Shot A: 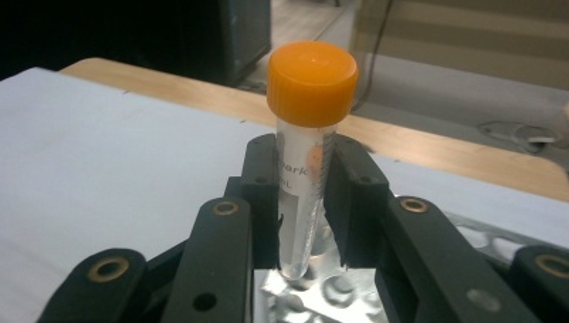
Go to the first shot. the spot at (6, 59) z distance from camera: 0.86m
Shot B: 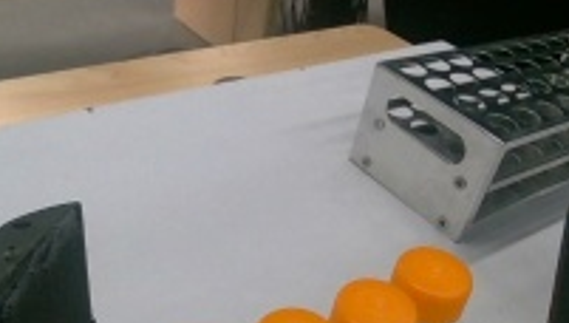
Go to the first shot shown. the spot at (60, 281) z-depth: 0.25m
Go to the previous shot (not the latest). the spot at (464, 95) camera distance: 1.85m
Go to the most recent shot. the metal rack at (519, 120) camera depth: 0.37m
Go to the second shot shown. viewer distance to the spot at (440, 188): 0.38m
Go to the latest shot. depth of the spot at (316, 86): 0.54m
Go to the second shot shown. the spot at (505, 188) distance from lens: 0.39m
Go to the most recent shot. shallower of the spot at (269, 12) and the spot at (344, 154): the spot at (344, 154)
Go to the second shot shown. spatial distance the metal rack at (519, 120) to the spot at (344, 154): 0.12m
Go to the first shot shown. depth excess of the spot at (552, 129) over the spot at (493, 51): 0.39m
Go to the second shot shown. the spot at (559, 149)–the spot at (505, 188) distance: 0.04m
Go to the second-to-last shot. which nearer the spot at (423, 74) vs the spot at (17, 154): the spot at (17, 154)
